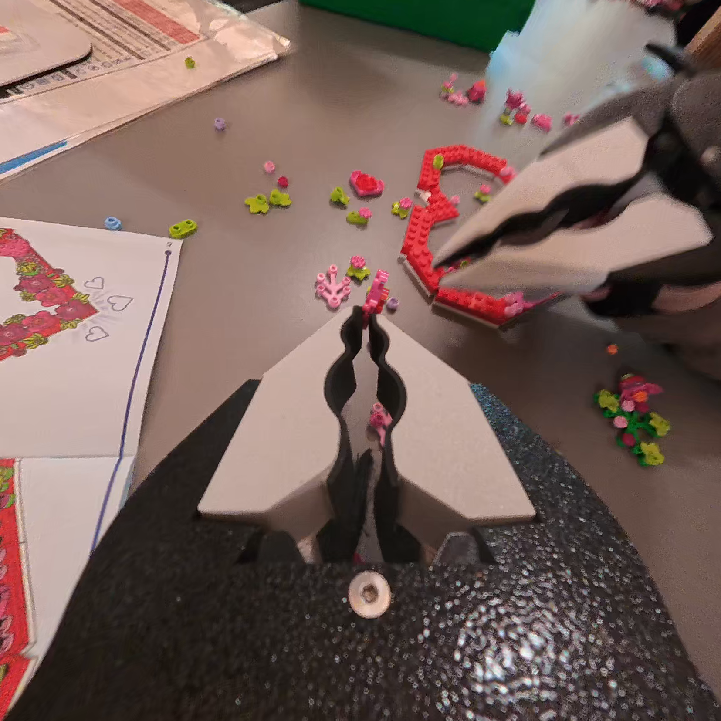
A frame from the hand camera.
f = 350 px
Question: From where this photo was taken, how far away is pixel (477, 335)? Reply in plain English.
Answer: Seen from the camera, pixel (477, 335) lies at a depth of 230 millimetres.

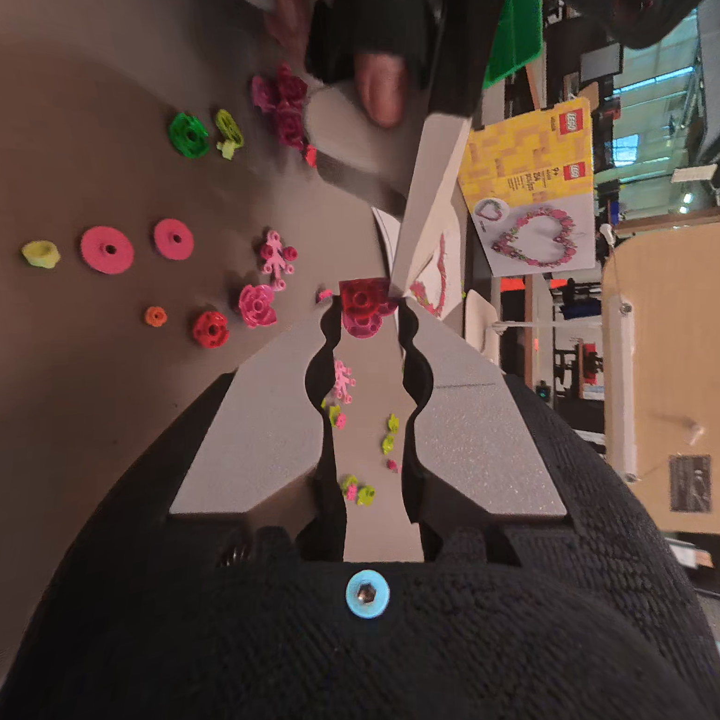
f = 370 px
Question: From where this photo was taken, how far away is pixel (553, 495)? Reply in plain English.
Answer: Seen from the camera, pixel (553, 495) lies at a depth of 67 millimetres.

